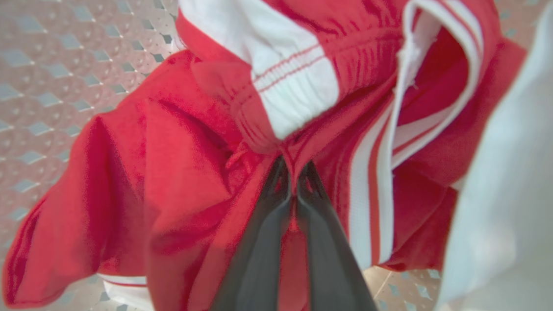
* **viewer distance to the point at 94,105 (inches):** 4.1
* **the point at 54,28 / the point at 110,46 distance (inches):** 0.9
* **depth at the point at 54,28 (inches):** 3.0
